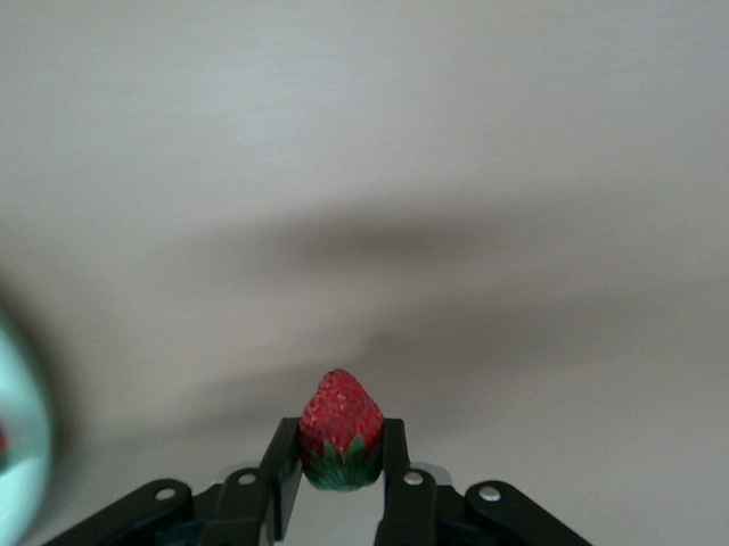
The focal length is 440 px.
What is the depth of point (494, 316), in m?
0.214
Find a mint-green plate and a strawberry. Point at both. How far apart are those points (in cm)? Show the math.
Mint-green plate: pixel (26, 461), depth ≈ 19.2 cm
Strawberry: pixel (340, 423), depth ≈ 14.1 cm
Offset across the image ≈ 14.5 cm
Depth offset = 19.2 − 14.1 = 5.1 cm
Total distance = √(offset across the image² + depth offset²) = √(14.5² + 5.1²) = 15.4 cm
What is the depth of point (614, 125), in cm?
19.7
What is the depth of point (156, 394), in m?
0.211
